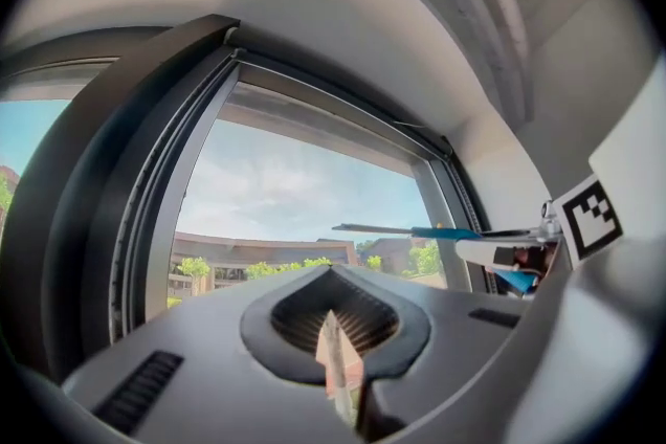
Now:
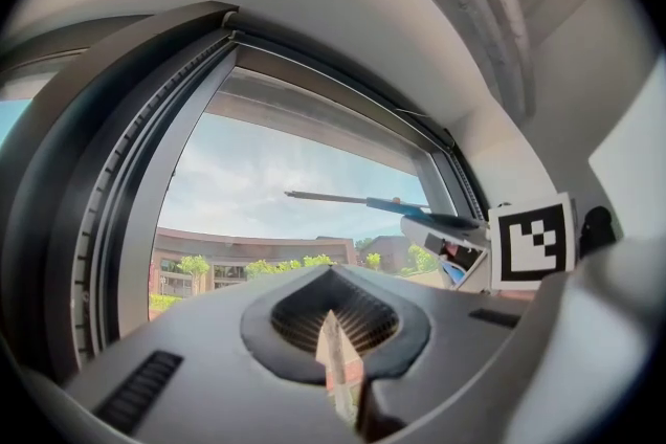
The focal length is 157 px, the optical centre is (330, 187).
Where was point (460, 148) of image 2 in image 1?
[457, 155]
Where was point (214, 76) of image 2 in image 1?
[220, 94]
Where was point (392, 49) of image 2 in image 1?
[390, 62]
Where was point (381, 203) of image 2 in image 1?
moved
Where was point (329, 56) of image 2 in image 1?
[328, 72]
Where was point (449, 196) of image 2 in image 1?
[445, 201]
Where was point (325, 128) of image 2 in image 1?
[325, 139]
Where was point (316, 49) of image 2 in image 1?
[316, 66]
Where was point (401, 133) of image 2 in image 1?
[399, 142]
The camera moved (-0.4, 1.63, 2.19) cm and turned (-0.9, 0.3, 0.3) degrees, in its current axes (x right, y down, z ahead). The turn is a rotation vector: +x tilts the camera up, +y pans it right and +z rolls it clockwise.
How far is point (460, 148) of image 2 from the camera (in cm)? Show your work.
In image 1: (457, 155)
Lens distortion: too large to triangulate
Estimated depth ≈ 56.4 cm
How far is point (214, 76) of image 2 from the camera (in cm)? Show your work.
In image 1: (220, 94)
Lens distortion: too large to triangulate
Estimated depth ≈ 17.1 cm
